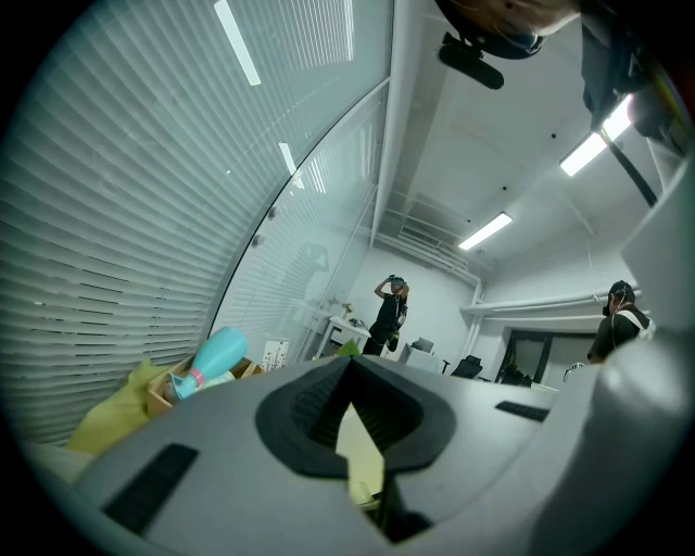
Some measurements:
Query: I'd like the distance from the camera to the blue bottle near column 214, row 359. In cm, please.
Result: Roughly 22.7 cm from the viewpoint.
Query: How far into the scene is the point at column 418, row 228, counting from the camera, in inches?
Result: Estimated at 127.6 in.
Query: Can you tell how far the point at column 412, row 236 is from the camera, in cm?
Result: The camera is 307.9 cm from the point at column 412, row 236.
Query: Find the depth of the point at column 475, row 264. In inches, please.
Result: That's 123.0 in.
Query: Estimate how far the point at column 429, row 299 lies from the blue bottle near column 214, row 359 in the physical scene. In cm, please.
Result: About 371.7 cm, straight-line.
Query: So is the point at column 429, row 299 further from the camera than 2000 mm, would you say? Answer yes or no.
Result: Yes.
